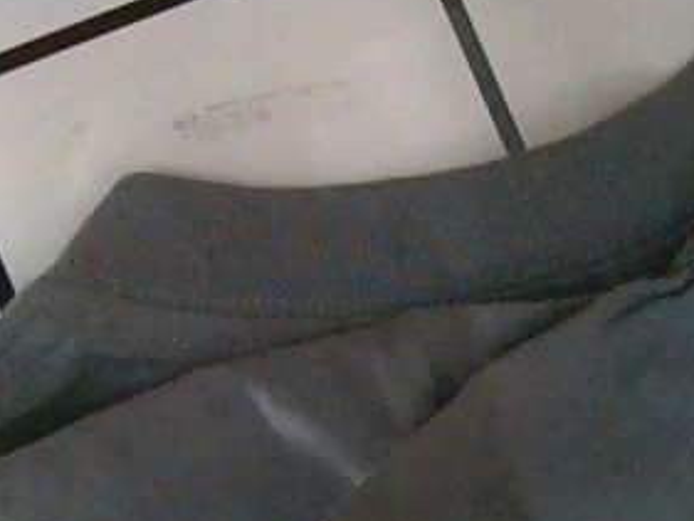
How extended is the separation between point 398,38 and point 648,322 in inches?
2.80

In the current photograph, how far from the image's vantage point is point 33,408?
15.9 centimetres

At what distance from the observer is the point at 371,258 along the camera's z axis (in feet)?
0.587

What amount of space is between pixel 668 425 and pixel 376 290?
0.061 metres

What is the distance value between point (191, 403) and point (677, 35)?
12.1cm

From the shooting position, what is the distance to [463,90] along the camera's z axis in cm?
19.1

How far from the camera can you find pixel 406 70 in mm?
189

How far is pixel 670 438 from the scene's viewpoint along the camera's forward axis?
187 mm

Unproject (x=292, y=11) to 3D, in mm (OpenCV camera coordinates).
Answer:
(-10, -46, 185)

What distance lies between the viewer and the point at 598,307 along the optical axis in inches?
7.30

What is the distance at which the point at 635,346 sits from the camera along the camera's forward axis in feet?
0.613

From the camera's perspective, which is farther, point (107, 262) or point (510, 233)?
point (510, 233)

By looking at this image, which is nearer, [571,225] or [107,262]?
[107,262]

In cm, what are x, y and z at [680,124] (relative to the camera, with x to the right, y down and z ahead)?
(6.4, -2.6, 19.7)

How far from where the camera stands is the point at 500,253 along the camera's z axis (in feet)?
0.608

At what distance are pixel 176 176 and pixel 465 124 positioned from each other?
5.6 cm

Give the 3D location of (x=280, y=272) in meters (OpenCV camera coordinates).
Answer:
(-0.012, 0.002, 0.174)

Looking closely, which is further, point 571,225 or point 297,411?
point 571,225

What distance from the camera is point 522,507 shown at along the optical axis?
177 millimetres

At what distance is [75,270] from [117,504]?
0.040 m

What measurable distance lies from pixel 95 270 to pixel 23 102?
0.114 ft
